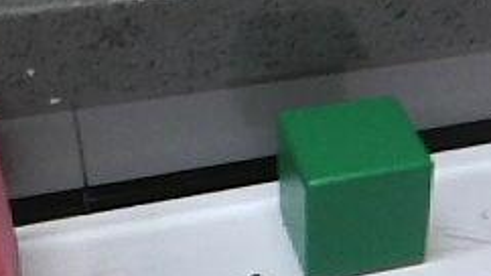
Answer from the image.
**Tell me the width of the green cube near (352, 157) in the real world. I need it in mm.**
61 millimetres

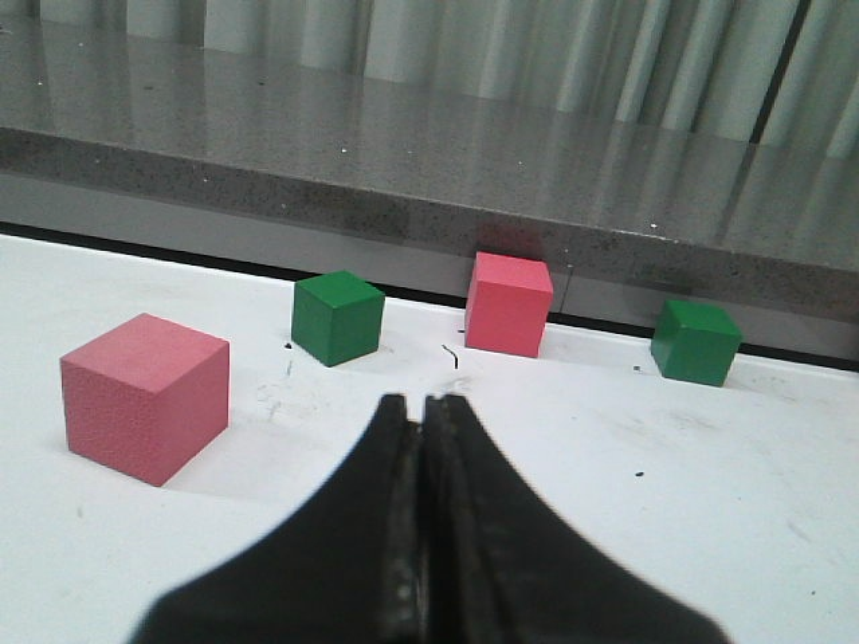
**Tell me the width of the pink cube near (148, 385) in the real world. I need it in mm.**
94 millimetres

